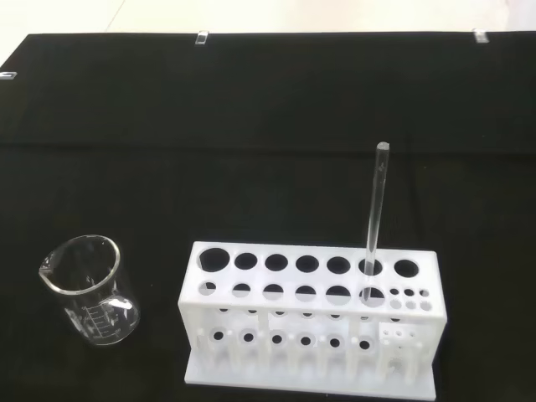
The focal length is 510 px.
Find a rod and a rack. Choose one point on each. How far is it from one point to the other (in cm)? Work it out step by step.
Rod: pixel (373, 209), depth: about 38.0 cm
Rack: pixel (311, 322), depth: about 51.6 cm
Offset across the image: about 12.2 cm
Depth offset = 51.6 - 38.0 = 13.6 cm
Straight-line distance = sqrt(offset across the image^2 + depth offset^2) = sqrt(12.2^2 + 13.6^2) = 18.3 cm
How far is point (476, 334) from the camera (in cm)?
50.9
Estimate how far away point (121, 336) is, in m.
0.520
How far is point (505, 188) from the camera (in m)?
0.649
